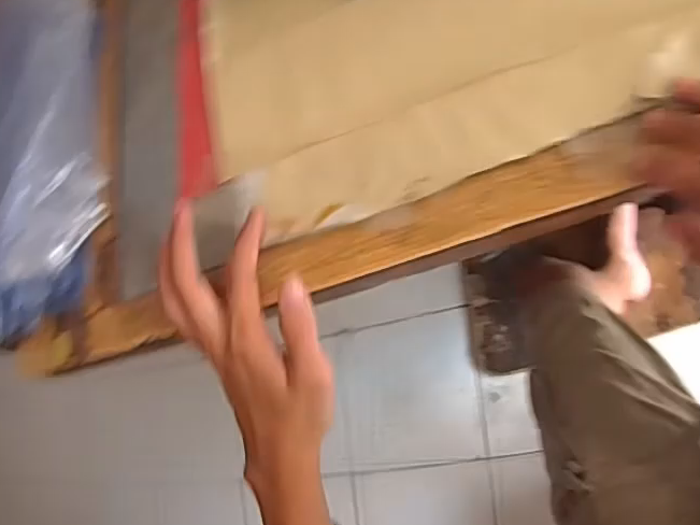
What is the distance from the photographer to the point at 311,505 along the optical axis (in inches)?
15.69

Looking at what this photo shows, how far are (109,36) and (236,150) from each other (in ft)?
0.77

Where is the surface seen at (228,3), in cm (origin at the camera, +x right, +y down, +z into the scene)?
(-9.2, -19.4, 46.6)

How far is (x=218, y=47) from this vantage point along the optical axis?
0.46m

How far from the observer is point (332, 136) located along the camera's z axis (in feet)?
1.28

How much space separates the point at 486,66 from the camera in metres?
0.34

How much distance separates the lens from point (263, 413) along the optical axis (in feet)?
1.25

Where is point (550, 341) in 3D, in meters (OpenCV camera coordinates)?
(0.201, 0.080, 0.640)

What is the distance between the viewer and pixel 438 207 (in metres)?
0.35

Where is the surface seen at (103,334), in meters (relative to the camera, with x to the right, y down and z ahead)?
(-0.186, 0.056, 0.474)

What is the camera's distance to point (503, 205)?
0.33 m

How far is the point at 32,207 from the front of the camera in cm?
45.1

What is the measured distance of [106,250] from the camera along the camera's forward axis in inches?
19.49
